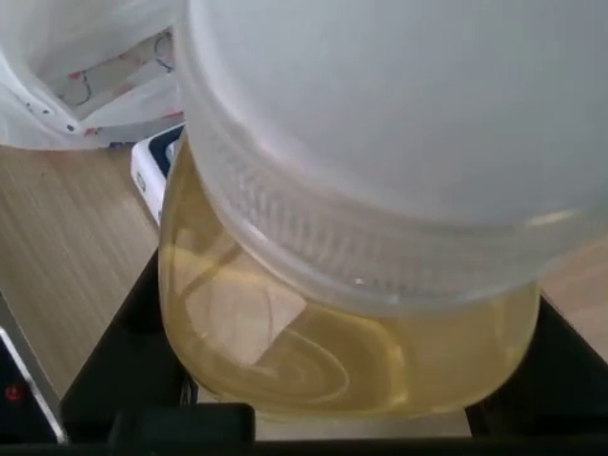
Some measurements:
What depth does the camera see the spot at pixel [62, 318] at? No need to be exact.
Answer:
The distance between the lens and the spot at pixel [62, 318] is 33 cm.
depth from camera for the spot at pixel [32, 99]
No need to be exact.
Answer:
The scene depth at the spot at pixel [32, 99] is 33 cm.
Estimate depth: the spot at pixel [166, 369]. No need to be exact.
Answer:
The distance between the camera and the spot at pixel [166, 369] comes out to 8 cm.
